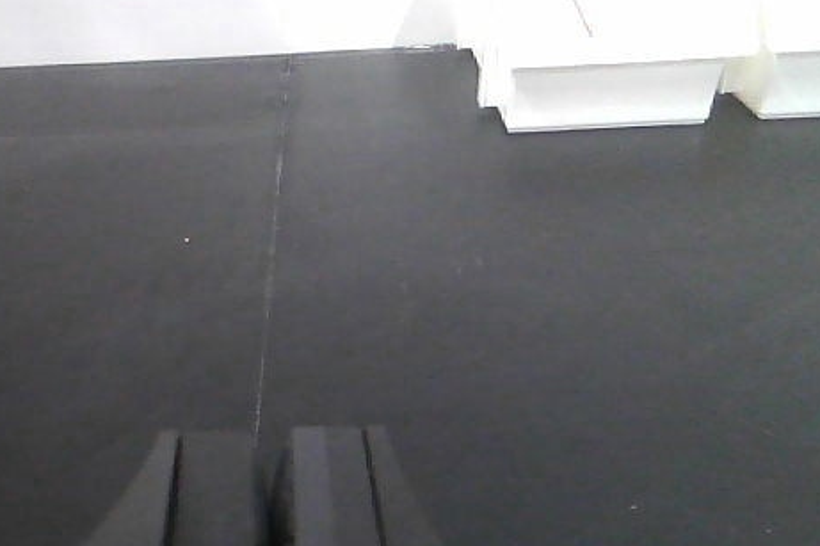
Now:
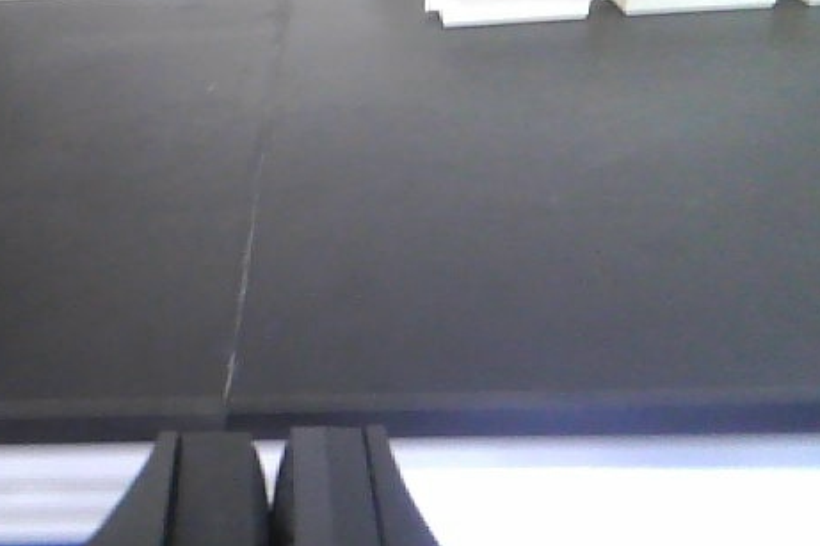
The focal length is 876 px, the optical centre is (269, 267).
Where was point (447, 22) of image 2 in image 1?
[512, 126]
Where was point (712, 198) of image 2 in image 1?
out of view
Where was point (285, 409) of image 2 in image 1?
out of view
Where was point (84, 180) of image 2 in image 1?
out of view
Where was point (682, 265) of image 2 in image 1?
out of view
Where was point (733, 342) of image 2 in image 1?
out of view
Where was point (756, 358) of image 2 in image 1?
out of view
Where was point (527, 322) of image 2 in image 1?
out of view
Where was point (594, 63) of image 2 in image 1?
[744, 211]
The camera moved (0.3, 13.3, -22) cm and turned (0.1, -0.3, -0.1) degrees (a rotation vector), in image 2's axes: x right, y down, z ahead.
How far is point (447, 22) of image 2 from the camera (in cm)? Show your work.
Same point in image 1: (512, 126)
Lens distortion: small
Corrected for the turn = (512, 126) rotated by (-0.1, 0.3, 0.1) degrees = (517, 128)
Parallax in y = 128 - 22 = 106 px
Pixels from centre = 128 - 267 = -139 px
Depth = (focal length · move down - pixels from centre · move ahead) / parallax = (876 · 13.3 - (-139) · (-22)) / 106 = (11650.8 - 3058) / 106 = 8592.8 / 106 = 81.1 cm
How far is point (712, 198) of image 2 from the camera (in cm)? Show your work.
Same point in image 1: out of view, so can't triangulate
Estimated depth ≈ 49.3 cm
